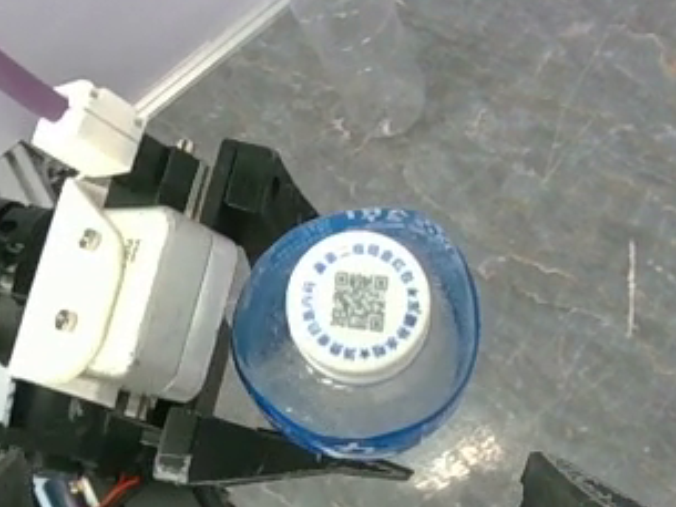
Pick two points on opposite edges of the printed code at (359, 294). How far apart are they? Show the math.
Physical size ≈ 1.1 cm
Edges: (357, 327), (362, 272)
Size in the image = √((362 - 357)² + (327 - 272)²) = 55 px
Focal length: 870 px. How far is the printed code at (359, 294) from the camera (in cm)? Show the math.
Depth = focal length × physical size / size in the image = 870 × 1.1 / 55 = 17.4 cm
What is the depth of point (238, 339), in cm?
21.2
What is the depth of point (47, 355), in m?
0.20
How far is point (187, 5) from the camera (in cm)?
78.1
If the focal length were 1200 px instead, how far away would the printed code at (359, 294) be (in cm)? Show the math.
Depth = focal length × physical size / size in the image = 1200 × 1.1 / 55 = 24.0 cm
